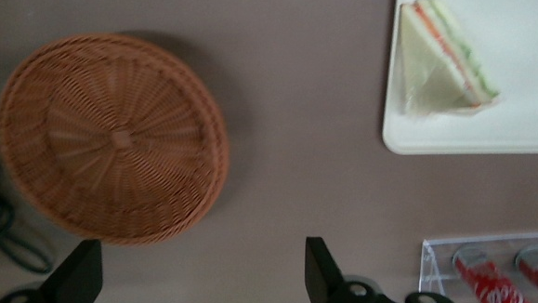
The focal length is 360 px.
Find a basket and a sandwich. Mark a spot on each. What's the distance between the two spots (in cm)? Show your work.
Basket: pixel (113, 141), depth ≈ 49.3 cm
Sandwich: pixel (445, 79), depth ≈ 46.0 cm
Difference across the image ≈ 44.6 cm
Depth difference = 49.3 - 46.0 = 3.3 cm
Distance = sqrt(difference across the image^2 + depth difference^2) = sqrt(44.6^2 + 3.3^2) = 44.7 cm
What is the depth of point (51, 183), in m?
0.498
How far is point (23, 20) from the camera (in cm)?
45.8
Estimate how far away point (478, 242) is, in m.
0.555
